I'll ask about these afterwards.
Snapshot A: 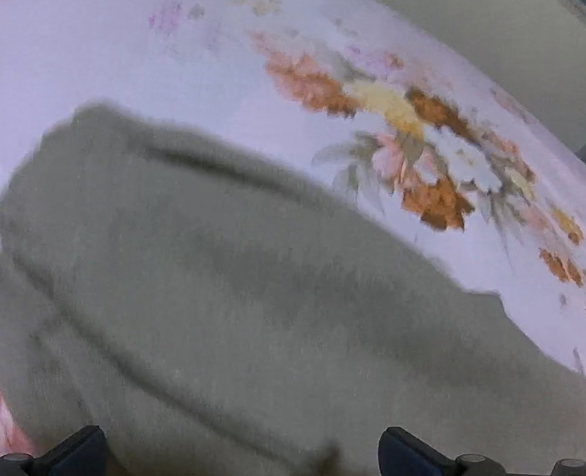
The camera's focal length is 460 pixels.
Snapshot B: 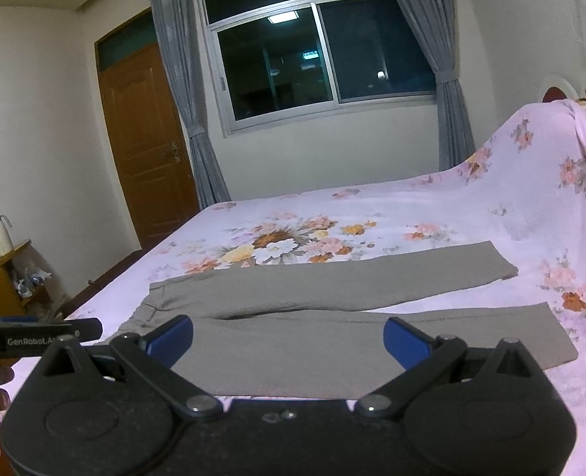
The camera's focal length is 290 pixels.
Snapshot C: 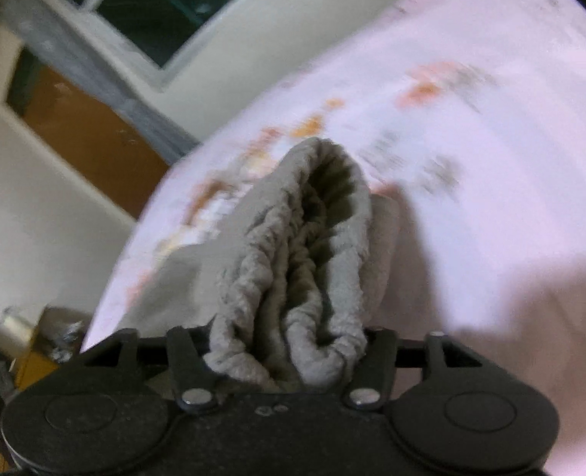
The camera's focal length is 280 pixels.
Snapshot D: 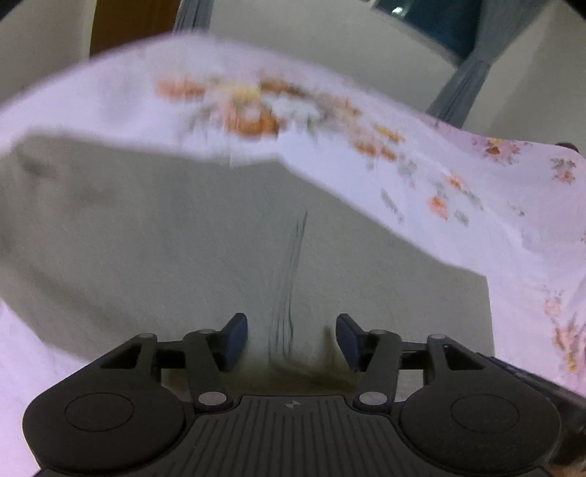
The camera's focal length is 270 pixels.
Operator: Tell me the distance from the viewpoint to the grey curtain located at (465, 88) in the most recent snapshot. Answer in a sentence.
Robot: Along the camera's viewing axis, the grey curtain located at (465, 88) in the most recent snapshot is 137.8 centimeters out.
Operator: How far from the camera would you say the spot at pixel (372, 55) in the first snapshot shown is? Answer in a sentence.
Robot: From the lens, the spot at pixel (372, 55) in the first snapshot shown is about 68.8 centimeters away.
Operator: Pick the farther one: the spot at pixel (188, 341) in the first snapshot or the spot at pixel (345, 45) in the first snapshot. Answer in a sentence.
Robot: As for the spot at pixel (188, 341) in the first snapshot and the spot at pixel (345, 45) in the first snapshot, the farther away is the spot at pixel (345, 45) in the first snapshot.
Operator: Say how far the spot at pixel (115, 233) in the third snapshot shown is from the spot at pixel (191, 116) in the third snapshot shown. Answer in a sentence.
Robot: The estimated distance from the spot at pixel (191, 116) in the third snapshot shown to the spot at pixel (115, 233) in the third snapshot shown is 145.1 centimeters.
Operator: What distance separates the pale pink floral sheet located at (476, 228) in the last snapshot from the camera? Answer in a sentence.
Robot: The depth of the pale pink floral sheet located at (476, 228) in the last snapshot is 46.8 centimeters.
